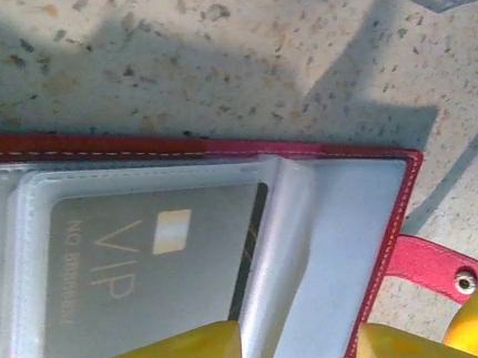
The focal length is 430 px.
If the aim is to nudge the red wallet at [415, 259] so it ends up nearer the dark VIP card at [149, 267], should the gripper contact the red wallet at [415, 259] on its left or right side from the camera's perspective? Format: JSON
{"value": "right"}
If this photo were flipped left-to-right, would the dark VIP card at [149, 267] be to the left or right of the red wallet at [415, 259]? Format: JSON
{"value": "right"}
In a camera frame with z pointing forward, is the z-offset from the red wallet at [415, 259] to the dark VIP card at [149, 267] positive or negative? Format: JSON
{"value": "negative"}
